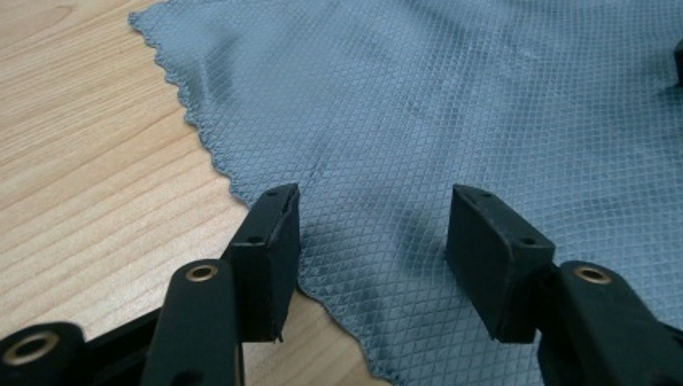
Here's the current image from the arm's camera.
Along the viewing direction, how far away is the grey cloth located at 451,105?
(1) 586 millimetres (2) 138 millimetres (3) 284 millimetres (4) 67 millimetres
2
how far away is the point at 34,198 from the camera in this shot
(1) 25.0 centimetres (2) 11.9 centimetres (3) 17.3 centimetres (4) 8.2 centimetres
2
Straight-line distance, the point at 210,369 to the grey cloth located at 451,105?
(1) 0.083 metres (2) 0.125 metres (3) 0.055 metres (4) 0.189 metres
2
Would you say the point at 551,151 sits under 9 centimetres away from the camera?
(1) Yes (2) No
2
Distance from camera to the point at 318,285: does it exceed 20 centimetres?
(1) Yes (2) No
2
